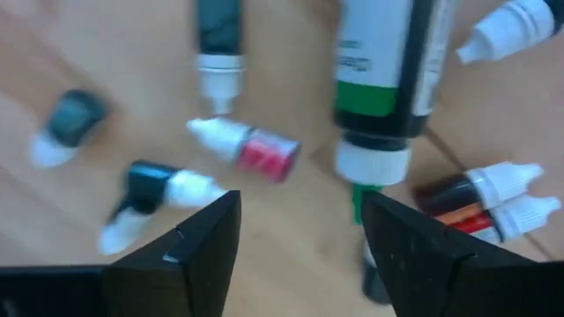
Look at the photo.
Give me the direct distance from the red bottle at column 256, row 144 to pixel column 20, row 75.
5.1 inches
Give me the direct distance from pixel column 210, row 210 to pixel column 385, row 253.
2.2 inches
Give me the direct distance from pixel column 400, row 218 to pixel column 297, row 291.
4.6 inches
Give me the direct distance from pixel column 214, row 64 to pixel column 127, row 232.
4.1 inches
